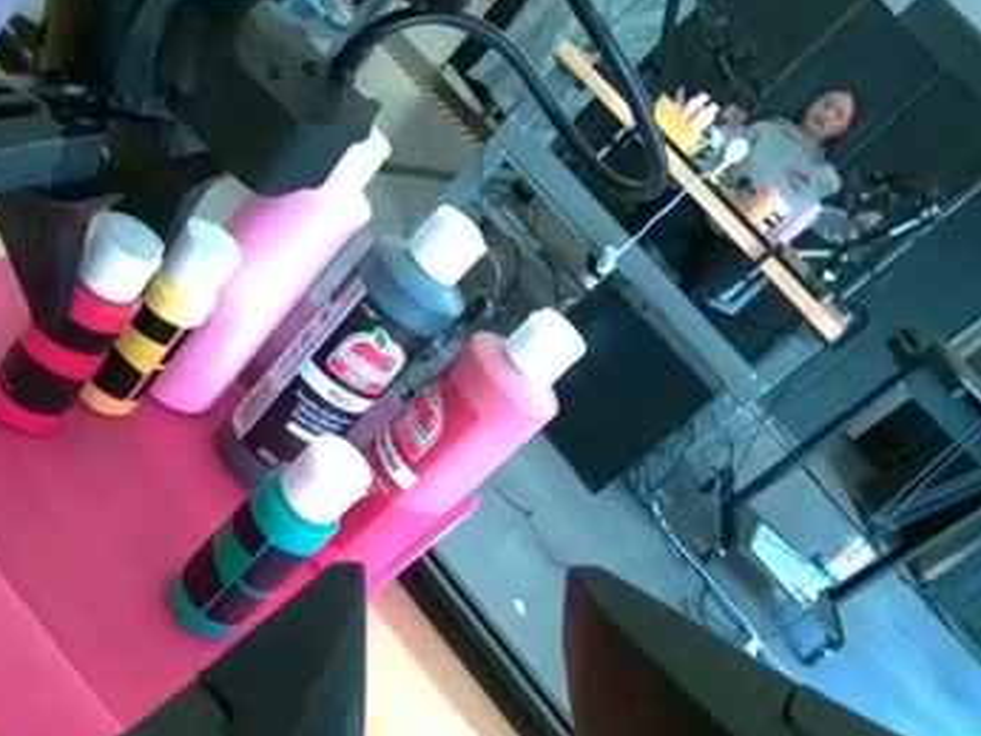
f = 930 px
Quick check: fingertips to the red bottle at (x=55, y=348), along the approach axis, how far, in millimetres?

In the pointing direction, the distance still to close between the jaws and the red bottle at (x=55, y=348) is 253 millimetres.

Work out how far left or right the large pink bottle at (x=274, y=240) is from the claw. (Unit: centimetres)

The TCP must translate sideways to align with the large pink bottle at (x=274, y=240), by 6.1 centimetres left.

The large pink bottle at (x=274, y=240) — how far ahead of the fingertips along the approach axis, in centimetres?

The forward distance from the fingertips along the gripper's pointing direction to the large pink bottle at (x=274, y=240) is 31.1 centimetres.

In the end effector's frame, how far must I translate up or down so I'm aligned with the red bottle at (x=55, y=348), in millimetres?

For the arm to point straight at the red bottle at (x=55, y=348), its up/down shift in the gripper's own frame is 34 millimetres down.

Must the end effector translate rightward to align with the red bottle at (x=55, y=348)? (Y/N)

N.

